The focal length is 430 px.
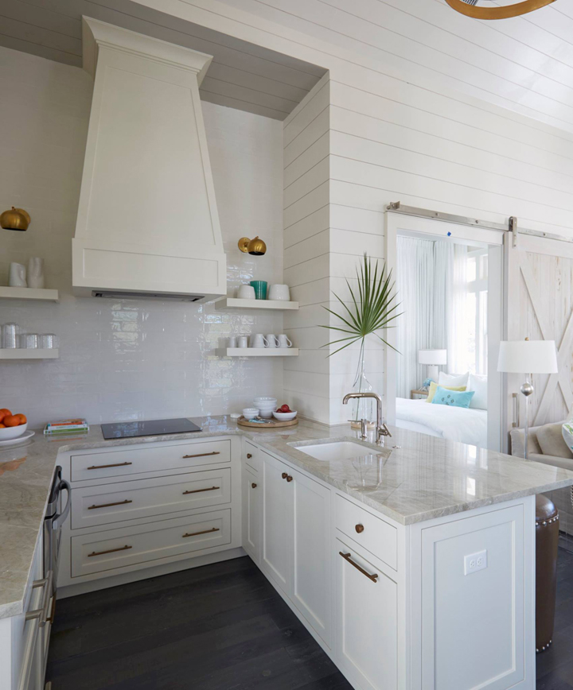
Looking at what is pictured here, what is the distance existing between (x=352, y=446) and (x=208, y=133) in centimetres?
258

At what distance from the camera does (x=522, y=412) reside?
3.51m

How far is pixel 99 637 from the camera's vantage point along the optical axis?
6.76ft

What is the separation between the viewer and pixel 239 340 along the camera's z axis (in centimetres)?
315

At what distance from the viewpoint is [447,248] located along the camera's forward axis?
693 centimetres

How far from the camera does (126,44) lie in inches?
101

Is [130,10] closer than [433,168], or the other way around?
[130,10]

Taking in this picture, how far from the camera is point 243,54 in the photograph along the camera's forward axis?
8.99ft

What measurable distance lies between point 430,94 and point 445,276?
422 centimetres

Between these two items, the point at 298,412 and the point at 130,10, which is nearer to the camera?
the point at 130,10

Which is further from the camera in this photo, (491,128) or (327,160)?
(491,128)

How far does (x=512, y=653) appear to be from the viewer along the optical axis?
5.23 ft

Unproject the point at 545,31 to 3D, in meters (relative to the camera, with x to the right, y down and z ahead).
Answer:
(1.62, -1.97, 2.67)

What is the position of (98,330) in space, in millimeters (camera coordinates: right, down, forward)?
(-1281, -100, 2902)

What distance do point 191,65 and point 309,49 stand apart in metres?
0.78

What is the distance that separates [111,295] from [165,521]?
4.74ft

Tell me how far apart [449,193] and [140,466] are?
115 inches

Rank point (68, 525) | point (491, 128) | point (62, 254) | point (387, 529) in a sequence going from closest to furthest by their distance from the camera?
point (387, 529), point (68, 525), point (62, 254), point (491, 128)

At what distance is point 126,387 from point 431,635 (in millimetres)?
2341

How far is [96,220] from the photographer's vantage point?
8.03 ft

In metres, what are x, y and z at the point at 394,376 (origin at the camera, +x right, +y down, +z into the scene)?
(0.76, 0.22, 3.02)

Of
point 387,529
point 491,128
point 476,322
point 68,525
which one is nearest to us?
point 387,529

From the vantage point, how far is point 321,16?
258 cm
